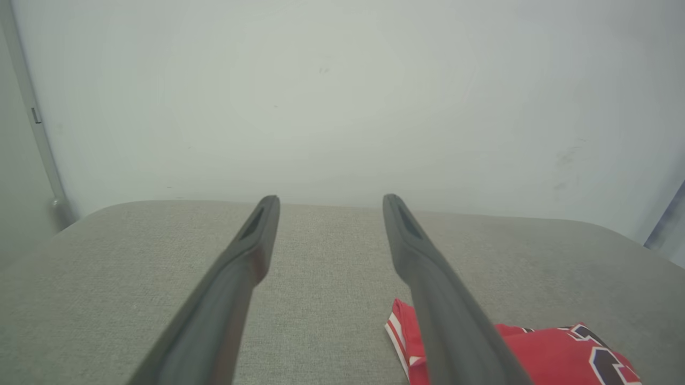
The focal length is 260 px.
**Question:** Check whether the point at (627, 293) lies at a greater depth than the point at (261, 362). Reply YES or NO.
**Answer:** YES.

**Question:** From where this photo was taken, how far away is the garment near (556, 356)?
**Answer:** 207 millimeters.

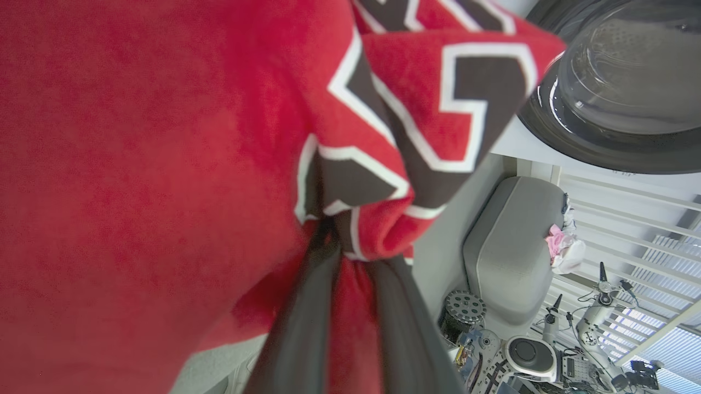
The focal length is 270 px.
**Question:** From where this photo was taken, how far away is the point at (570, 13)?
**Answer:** 515 millimeters.

